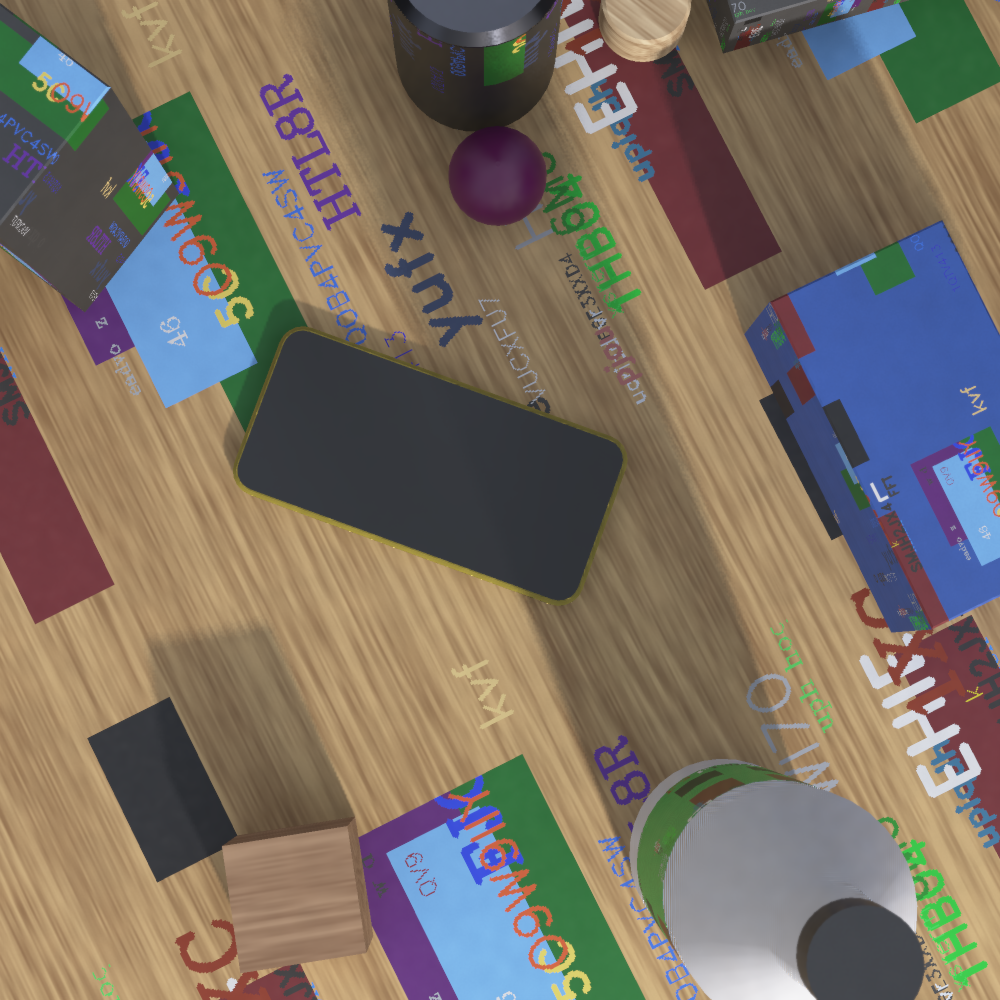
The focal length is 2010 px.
How far off is the box at pixel (898,420) from the ball at pixel (497,176)?
18.4 cm
distance from camera to the box at pixel (898,420)?
74.7 cm
What's the as-the-crow-flies distance from the bottle at pixel (776,887) to the phone at pixel (430,466)?
28.7 cm
From where this photo was taken, how far away is point (347,371)?
81.5 cm
Depth-wise, the bottle at pixel (776,887) or the phone at pixel (430,466): which comes first?
the bottle
